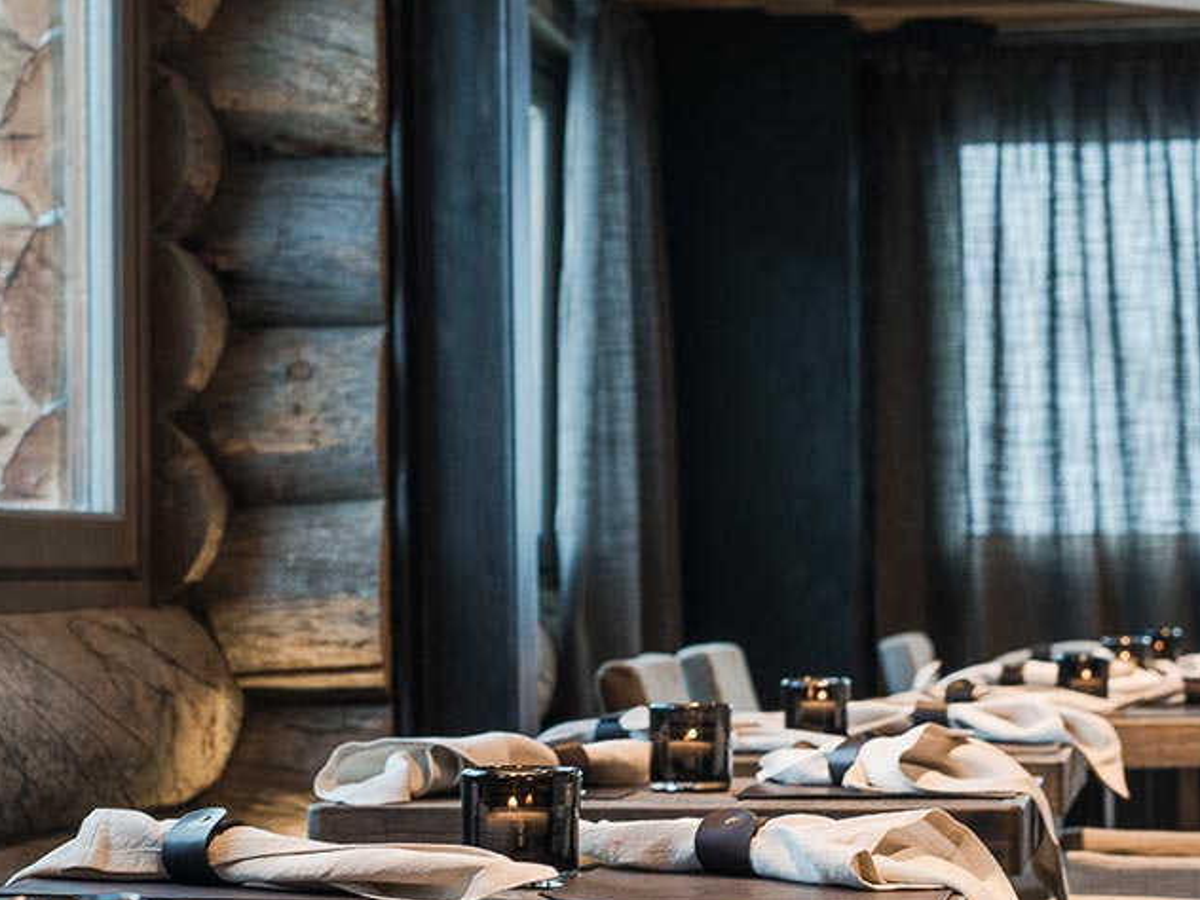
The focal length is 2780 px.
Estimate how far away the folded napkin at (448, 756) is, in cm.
269.3
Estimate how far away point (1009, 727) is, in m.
3.56
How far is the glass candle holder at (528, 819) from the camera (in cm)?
214.5
